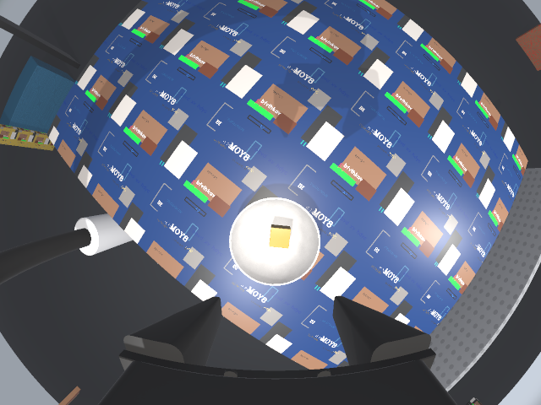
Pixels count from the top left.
**The bowl at pixel (257, 241) is how far from the block at pixel (280, 236)?**
56 mm

**Say the depth of the spot at (285, 68).**
409 mm

**How far off is the spot at (14, 196) from whoever took this picture?**
1381 mm

**Of the spot at (536, 207) and the spot at (126, 294), which lies nearer to the camera?**
the spot at (536, 207)

